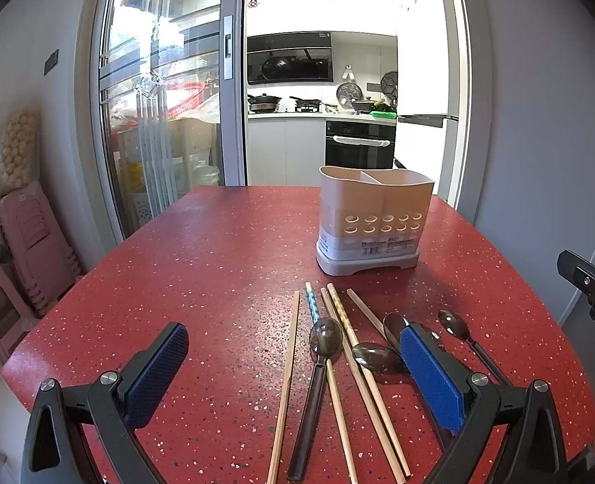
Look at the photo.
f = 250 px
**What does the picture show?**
A two-fingered gripper reaches over a red speckled table with chopsticks, dark spoons and a utensil holder, with a kitchen behind.

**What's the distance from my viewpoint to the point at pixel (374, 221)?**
Somewhere near 11.9 inches.

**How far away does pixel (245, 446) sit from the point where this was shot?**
Its depth is about 5.5 inches.

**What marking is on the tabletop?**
Small light speckles

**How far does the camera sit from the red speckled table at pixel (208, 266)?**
Looks like 14.0 inches.

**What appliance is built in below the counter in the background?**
An oven

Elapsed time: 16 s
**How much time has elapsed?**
16 seconds

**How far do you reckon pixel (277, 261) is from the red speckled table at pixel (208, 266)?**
Close to 4.1 inches.

